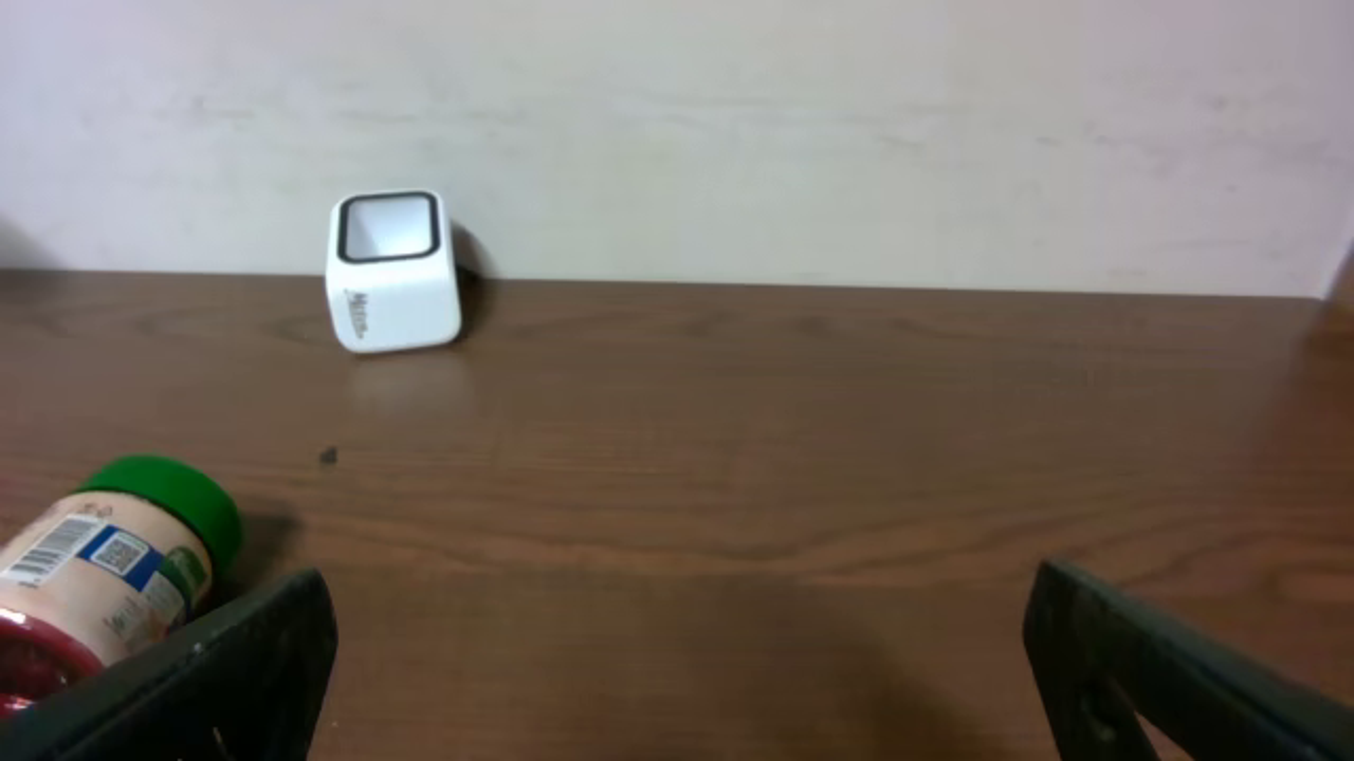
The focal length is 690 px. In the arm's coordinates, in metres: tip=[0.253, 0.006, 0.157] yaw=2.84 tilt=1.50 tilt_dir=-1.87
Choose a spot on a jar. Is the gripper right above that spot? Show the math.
Jar: pixel (104, 561)
Where the gripper would land: below the image
Error right in the image ≈ -0.206 m
Error up in the image ≈ 0.113 m
Image right, in the arm's axes = (cos(yaw), sin(yaw)) = (cos(2.84), sin(2.84)) = (-0.955, 0.297)
Image up, in the arm's axes = (-sin(yaw), cos(yaw)) = (-0.297, -0.955)
Move = error right × image right + error up × image up = -0.206 × (-0.955, 0.297) + 0.113 × (-0.297, -0.955) = (0.163, -0.169) m
Target = tip + move = (0.253, 0.006) + (0.163, -0.169) = (0.416, -0.163) m
Distance to move = √(0.163² + (-0.169)²) = 0.235 m
Lined up (within 0.02 m)? 0.235 ≥ 0.02, so no
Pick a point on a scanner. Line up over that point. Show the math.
Scanner: pixel (390, 269)
Where the gripper would land: below the image
Error right in the image ≈ -0.200 m
Error up in the image ≈ 0.384 m
Image right, in the arm's axes = (cos(yaw), sin(yaw)) = (cos(2.84), sin(2.84)) = (-0.955, 0.297)
Image up, in the arm's axes = (-sin(yaw), cos(yaw)) = (-0.297, -0.955)
Move = error right × image right + error up × image up = -0.200 × (-0.955, 0.297) + 0.384 × (-0.297, -0.955) = (0.077, -0.426) m
Target = tip + move = (0.253, 0.006) + (0.077, -0.426) = (0.330, -0.420) m
Distance to move = √(0.077² + (-0.426)²) = 0.433 m
Lined up to begin with (within 0.02 m)? 0.433 ≥ 0.02, so no
